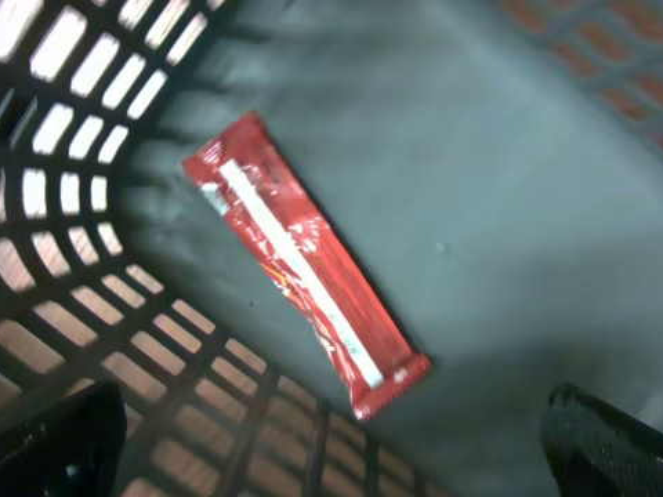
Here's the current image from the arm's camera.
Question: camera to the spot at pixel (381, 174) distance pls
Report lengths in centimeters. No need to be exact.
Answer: 26

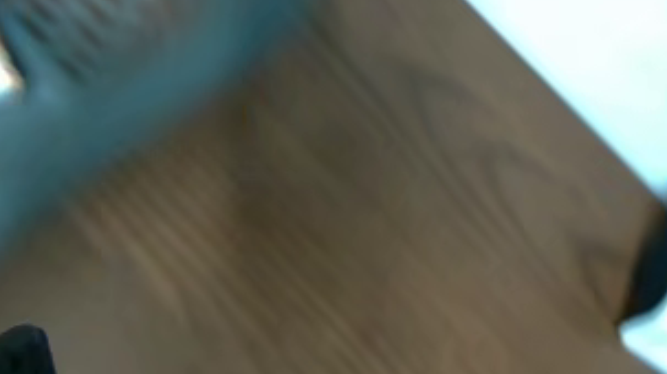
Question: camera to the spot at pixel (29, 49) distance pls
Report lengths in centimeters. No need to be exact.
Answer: 41

